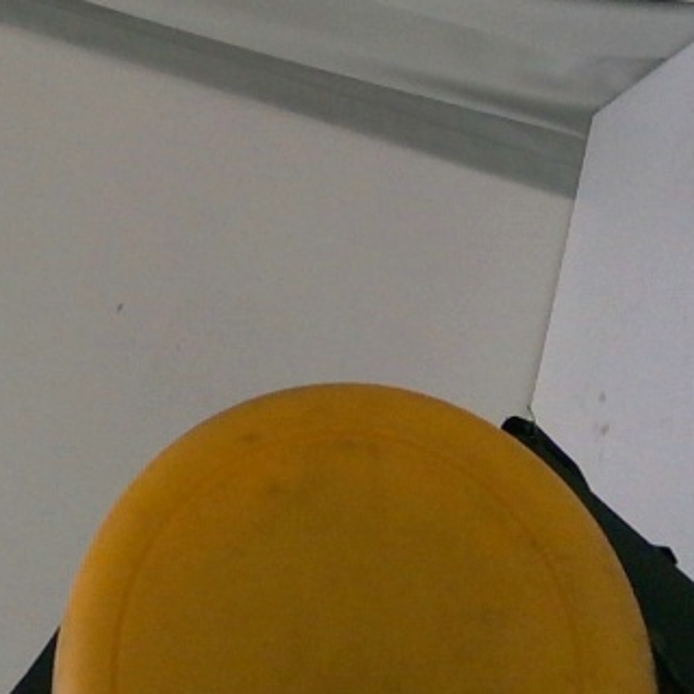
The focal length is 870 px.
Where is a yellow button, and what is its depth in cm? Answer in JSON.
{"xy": [343, 582], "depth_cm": 6.3}
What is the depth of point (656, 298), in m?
0.667
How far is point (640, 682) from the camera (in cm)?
6.1
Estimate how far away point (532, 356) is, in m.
0.855
